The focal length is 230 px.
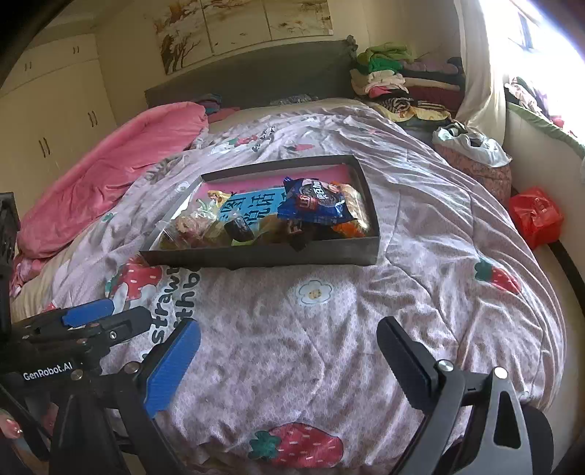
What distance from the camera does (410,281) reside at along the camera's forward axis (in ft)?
0.64

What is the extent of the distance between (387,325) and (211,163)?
55.6 centimetres

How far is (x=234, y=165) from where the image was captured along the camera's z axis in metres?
0.49

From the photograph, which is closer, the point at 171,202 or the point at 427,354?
the point at 427,354

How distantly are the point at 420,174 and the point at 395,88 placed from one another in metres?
1.41

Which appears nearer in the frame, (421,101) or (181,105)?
(181,105)

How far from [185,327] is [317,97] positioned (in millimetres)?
2024

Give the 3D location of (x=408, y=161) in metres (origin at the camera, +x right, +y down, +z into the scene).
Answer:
(0.236, -0.187, 0.374)

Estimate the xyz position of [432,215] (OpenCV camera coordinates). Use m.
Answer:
(0.191, -0.053, 0.254)

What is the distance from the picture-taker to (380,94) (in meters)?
1.19

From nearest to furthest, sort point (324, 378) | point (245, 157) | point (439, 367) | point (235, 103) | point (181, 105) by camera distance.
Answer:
point (439, 367), point (324, 378), point (245, 157), point (181, 105), point (235, 103)

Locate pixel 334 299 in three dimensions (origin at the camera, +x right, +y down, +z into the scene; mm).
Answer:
(42, 41, 206)

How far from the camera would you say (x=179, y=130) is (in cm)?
79.6

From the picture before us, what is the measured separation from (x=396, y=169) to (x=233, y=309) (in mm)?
351

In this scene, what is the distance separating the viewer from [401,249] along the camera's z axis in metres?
0.23

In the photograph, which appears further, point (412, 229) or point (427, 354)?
point (412, 229)

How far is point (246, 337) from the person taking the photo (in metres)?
0.19

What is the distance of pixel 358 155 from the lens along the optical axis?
1.476ft

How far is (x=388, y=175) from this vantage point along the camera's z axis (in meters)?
0.33

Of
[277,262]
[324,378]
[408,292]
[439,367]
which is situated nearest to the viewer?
[439,367]

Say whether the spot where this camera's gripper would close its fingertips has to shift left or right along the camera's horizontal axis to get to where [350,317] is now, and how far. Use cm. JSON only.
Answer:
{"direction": "right", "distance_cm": 5.2}

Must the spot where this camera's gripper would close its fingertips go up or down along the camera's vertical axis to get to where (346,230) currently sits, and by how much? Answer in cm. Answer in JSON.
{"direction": "up", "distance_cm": 6.2}

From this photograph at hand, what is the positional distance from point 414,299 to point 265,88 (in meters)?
2.16

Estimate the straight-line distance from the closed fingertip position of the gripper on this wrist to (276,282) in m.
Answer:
0.10

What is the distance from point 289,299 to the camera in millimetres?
214

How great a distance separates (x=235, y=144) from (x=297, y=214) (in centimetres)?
56.7

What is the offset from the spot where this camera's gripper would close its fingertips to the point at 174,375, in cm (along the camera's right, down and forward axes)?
(-5.0, 1.4, -5.3)
